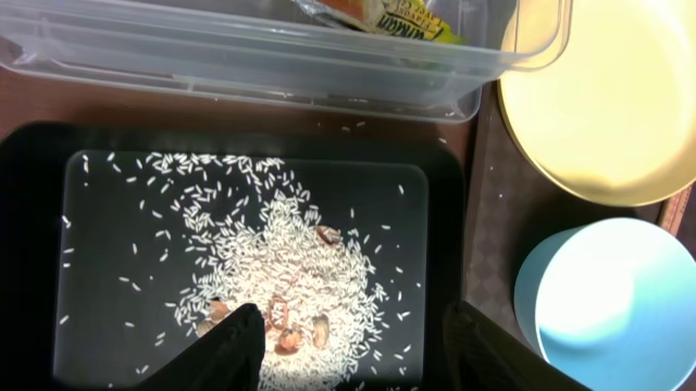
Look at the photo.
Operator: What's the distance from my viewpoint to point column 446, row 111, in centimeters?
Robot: It's roughly 26cm from the lens.
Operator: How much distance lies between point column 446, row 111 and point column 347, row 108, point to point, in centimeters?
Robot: Straight line: 7cm.
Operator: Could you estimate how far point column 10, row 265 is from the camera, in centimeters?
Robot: 21cm.
